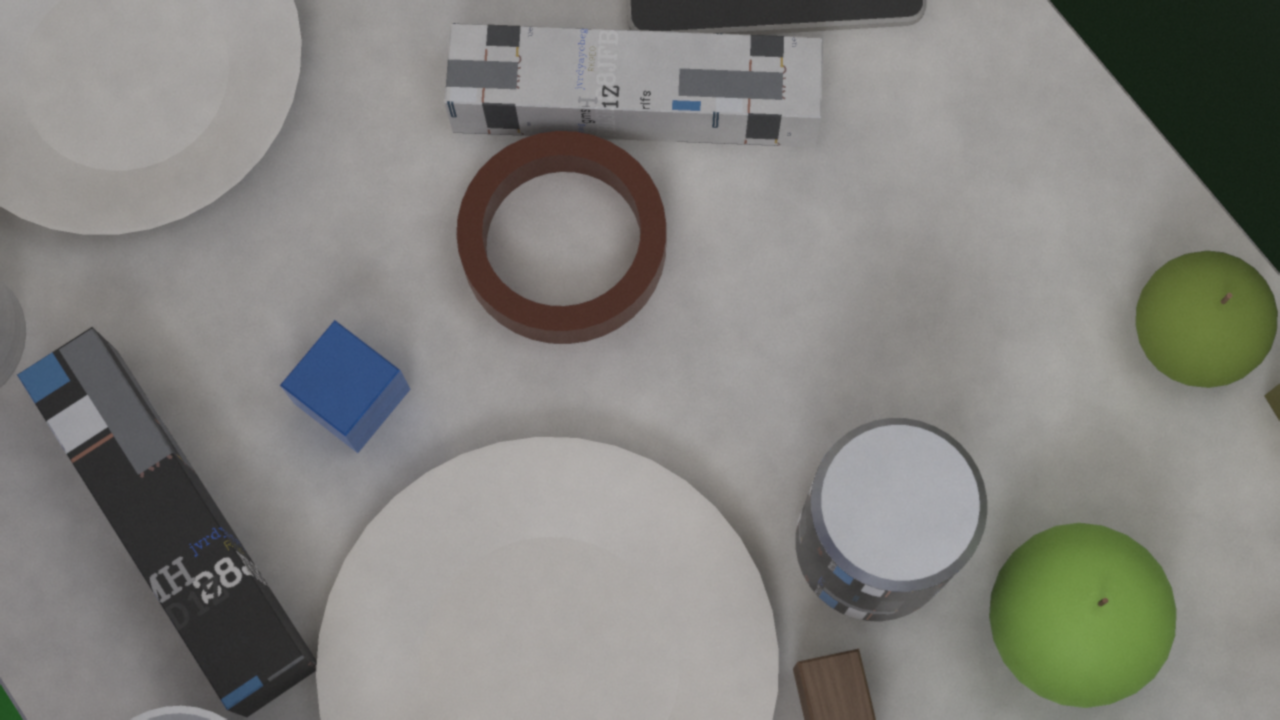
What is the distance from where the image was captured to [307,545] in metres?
0.93

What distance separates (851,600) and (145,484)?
322 millimetres

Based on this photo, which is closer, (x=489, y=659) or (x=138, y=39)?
(x=489, y=659)

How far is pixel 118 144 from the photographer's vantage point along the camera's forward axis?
978mm

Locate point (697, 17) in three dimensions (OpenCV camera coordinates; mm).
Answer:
(29, -172, 987)

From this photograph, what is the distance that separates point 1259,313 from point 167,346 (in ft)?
1.69

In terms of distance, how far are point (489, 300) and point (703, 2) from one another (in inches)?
7.52

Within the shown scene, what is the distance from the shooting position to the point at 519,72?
94.6 cm

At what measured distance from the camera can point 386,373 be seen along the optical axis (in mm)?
910

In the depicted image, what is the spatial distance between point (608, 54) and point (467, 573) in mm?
257

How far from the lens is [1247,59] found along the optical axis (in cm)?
122.2

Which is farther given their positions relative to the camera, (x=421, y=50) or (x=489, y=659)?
(x=421, y=50)

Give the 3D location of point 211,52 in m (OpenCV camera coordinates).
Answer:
(-0.215, -0.155, 0.990)

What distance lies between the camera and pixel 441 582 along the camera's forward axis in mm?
921

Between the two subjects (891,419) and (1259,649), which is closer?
(891,419)

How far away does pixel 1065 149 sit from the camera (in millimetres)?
976

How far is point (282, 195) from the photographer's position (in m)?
0.97
